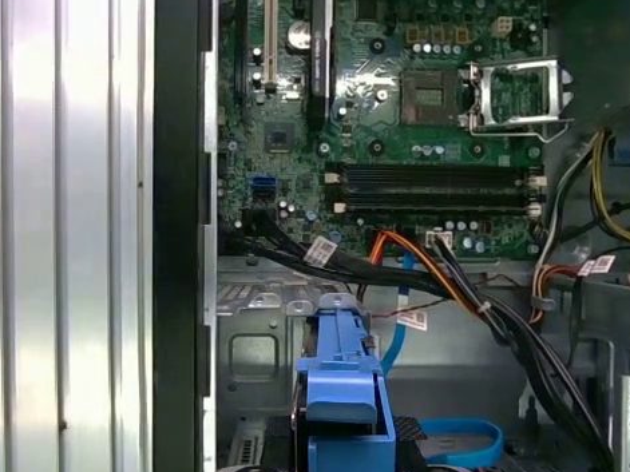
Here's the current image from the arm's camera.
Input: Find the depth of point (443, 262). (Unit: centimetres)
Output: It's roughly 35.5 cm from the lens.
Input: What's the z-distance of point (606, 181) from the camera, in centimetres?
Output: I'd estimate 41.1 cm.
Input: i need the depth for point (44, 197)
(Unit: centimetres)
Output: It's roughly 39.4 cm from the lens.
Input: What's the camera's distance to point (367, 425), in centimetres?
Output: Maybe 13.2 cm.
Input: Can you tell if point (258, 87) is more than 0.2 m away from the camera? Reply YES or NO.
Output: YES
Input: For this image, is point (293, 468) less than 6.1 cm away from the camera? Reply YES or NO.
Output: NO
